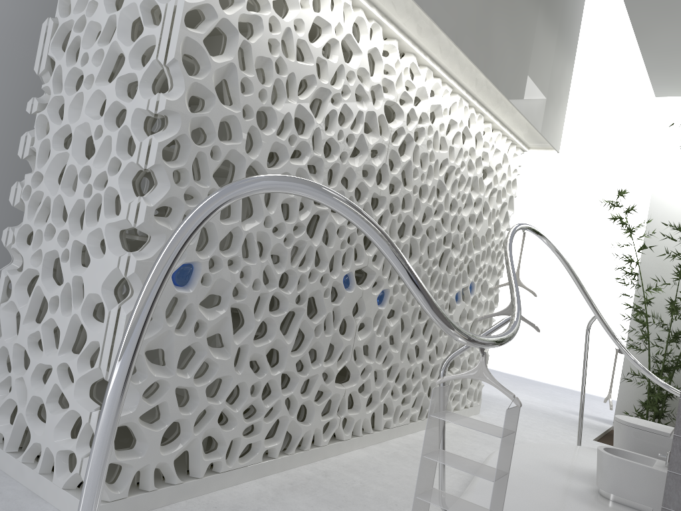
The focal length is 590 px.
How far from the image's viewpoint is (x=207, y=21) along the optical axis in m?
2.93

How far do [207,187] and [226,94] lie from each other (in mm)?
533

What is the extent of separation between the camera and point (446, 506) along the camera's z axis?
2697 mm

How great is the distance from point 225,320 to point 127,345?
5.08ft

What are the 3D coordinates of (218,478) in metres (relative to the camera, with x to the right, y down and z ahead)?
(-0.70, 1.28, 3.39)

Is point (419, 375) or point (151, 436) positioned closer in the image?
point (151, 436)

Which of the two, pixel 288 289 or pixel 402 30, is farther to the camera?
pixel 402 30

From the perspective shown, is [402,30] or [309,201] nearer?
[309,201]

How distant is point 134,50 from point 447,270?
364cm

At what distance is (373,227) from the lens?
6.67 feet

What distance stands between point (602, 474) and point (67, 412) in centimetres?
345

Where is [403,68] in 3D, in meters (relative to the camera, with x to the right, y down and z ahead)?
(0.47, -1.41, 4.45)

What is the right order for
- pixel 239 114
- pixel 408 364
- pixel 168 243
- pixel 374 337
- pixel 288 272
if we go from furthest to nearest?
1. pixel 408 364
2. pixel 374 337
3. pixel 288 272
4. pixel 239 114
5. pixel 168 243

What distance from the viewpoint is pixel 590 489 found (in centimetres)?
419

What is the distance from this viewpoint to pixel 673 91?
6643mm

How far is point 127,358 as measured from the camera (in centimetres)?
174

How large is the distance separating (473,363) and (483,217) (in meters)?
1.63

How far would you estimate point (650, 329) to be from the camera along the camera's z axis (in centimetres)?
748

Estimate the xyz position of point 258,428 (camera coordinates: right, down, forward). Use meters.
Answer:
(-0.51, 1.07, 3.66)

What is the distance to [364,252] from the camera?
435 centimetres

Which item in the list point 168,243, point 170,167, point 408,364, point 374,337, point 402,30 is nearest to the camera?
point 168,243

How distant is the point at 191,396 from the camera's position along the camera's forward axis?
3.18 m

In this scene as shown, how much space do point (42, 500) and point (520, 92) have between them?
485cm
